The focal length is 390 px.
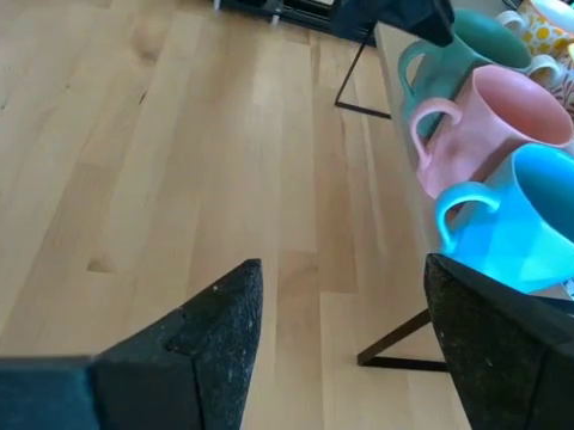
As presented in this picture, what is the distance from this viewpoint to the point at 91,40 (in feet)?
1.807

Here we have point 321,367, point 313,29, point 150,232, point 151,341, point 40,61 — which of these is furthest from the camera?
point 313,29

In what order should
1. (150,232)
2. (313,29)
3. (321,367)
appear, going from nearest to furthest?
(321,367), (150,232), (313,29)

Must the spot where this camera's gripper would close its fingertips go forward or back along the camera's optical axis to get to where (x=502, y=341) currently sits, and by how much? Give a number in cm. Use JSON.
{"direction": "back", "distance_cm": 4.2}

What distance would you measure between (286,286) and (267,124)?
24.5cm

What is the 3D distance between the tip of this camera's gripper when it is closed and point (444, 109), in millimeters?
229

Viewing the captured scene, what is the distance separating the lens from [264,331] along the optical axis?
1.274 ft

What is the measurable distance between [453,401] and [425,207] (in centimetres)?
22.0

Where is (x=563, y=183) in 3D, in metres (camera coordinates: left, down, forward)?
(-0.199, -0.023, 0.271)

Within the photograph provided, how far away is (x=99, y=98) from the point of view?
496 mm

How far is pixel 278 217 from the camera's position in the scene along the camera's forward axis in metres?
0.469

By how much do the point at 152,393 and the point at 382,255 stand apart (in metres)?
0.452

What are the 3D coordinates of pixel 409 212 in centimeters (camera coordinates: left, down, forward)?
(-17.0, -0.4, 53.5)

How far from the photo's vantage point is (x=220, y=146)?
0.507m

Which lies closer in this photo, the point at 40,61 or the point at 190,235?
the point at 190,235

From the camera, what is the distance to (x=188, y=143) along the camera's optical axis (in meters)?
0.495

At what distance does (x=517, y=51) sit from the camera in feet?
1.156

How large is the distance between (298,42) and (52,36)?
1.247 ft

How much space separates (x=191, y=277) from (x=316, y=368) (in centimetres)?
15.4

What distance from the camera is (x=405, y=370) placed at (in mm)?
404

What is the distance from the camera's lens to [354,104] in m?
0.637

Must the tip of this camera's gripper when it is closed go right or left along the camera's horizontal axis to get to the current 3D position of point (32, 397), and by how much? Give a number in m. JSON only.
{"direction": "left", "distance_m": 0.039}

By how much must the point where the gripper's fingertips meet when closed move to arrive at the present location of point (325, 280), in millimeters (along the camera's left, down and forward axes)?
(-30, 55, 332)

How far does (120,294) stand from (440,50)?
0.368 metres

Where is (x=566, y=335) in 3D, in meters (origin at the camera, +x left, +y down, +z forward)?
(-0.044, 0.019, 0.059)

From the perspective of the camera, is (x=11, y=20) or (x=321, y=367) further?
(x=11, y=20)

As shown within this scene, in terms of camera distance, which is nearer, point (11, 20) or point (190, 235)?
point (190, 235)
